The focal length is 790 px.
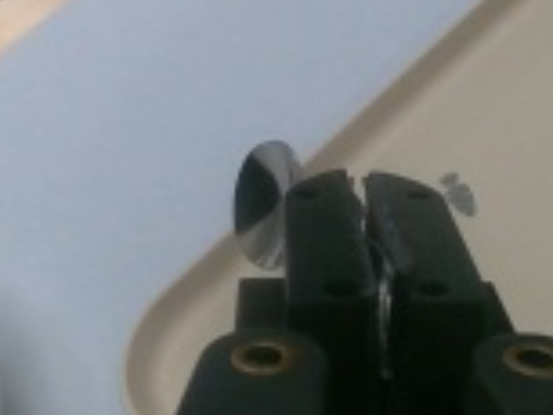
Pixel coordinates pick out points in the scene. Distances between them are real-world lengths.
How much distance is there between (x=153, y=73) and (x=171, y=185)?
0.07 metres

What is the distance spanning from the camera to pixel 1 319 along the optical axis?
30.2cm

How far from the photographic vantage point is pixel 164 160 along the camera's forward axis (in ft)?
1.07

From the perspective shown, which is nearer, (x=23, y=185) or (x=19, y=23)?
(x=23, y=185)

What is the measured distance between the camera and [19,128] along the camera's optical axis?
37.9 centimetres

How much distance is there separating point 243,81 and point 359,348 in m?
0.26

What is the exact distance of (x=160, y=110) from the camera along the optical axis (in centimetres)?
34.8

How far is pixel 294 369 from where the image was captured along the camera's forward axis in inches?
2.98

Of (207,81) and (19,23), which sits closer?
(207,81)

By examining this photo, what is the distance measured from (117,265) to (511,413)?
0.24 metres

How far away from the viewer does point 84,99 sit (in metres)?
0.37

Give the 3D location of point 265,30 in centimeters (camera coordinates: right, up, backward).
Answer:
(-0.5, 7.9, -35.7)

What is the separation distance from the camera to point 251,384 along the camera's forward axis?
73 mm

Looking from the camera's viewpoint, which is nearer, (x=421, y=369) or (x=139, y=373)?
(x=421, y=369)

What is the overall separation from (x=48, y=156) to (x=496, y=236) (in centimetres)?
20.8

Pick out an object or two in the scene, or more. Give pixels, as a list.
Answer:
- thin spoon (262,200)

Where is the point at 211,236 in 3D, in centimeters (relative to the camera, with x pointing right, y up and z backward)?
(-2.4, -1.1, -28.9)

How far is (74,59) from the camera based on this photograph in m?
0.40
